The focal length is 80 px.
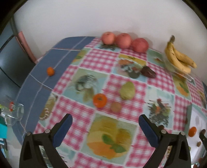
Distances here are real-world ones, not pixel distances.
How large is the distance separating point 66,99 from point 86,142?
0.453ft

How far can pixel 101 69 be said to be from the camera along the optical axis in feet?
0.87

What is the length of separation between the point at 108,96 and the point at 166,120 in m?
0.20

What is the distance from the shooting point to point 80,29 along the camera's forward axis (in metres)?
0.38

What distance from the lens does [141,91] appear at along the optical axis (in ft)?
0.72

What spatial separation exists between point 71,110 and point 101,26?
1.444ft

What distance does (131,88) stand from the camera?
19.1 centimetres

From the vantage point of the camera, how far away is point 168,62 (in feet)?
0.72

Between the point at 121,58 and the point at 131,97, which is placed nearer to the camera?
the point at 131,97

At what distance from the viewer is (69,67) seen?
0.927 ft

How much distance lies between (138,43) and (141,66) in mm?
111

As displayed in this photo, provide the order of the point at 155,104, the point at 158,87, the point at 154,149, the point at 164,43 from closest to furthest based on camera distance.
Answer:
the point at 154,149
the point at 155,104
the point at 158,87
the point at 164,43

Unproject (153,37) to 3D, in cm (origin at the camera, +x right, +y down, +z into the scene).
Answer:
(24.5, -27.3, 27.7)

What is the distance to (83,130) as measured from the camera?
7.05 inches

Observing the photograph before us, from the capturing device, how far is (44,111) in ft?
0.67

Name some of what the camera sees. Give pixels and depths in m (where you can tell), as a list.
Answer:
- small brown fruit [116, 107]: 0.184 m
- dark brown fruit [148, 72]: 0.216 m
- glass cup [14, 113]
- tiny orange fruit [50, 71]: 0.252 m
- green pear-like fruit [127, 90]: 0.189 m

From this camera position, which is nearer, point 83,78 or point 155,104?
point 155,104

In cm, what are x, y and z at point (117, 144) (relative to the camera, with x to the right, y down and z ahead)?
(3.0, 12.9, 16.0)
